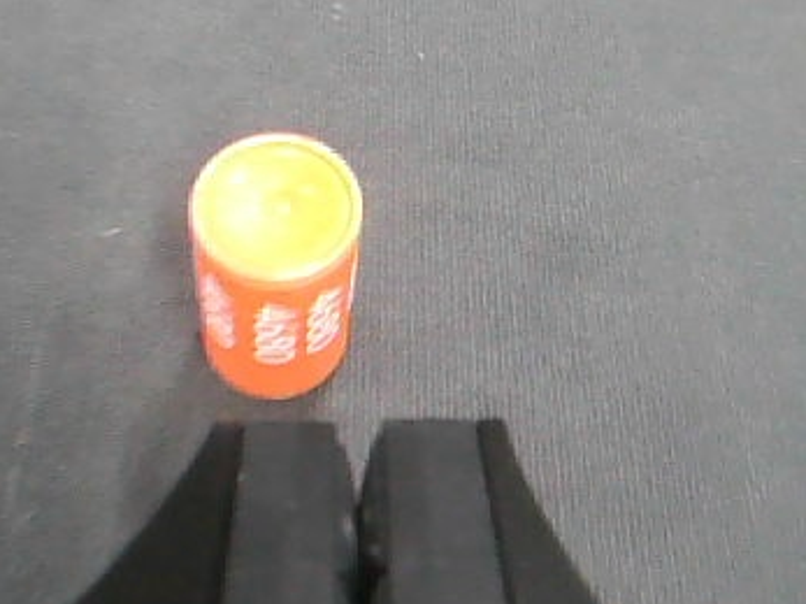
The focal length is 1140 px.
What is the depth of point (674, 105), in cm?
42.0
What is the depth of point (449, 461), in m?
0.107
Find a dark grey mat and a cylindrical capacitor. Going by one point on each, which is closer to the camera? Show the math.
Dark grey mat: at (737, 12), depth ≈ 44.6 cm
Cylindrical capacitor: at (275, 265), depth ≈ 29.2 cm
Compare the depths: 29.2 < 44.6
Answer: cylindrical capacitor
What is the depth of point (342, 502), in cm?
10.2
